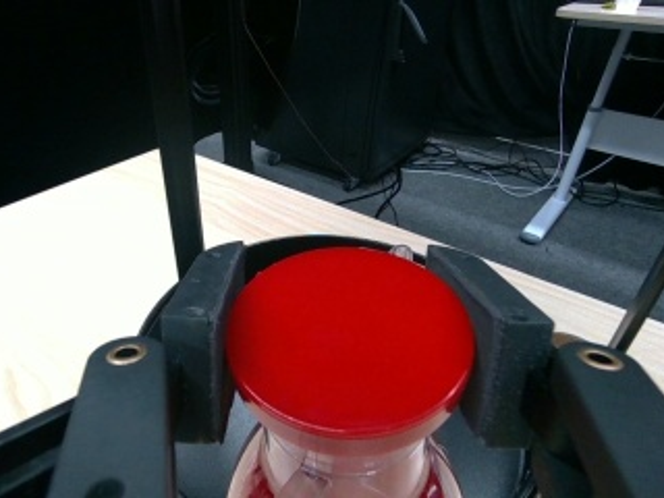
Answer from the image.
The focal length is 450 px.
the round red lid real width (cm) ... 4.0
sensor-to-round red lid distance (cm) ... 7.3
